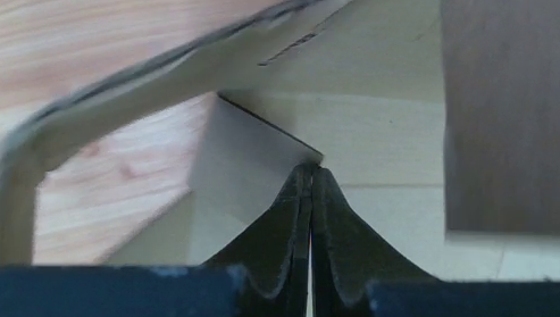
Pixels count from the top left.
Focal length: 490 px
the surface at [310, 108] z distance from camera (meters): 0.246
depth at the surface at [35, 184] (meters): 0.258
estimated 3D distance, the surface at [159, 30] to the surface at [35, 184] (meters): 0.101
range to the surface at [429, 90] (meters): 0.242
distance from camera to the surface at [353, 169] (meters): 0.253
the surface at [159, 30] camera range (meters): 0.237
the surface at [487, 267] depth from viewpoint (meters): 0.264
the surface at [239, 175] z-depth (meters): 0.253
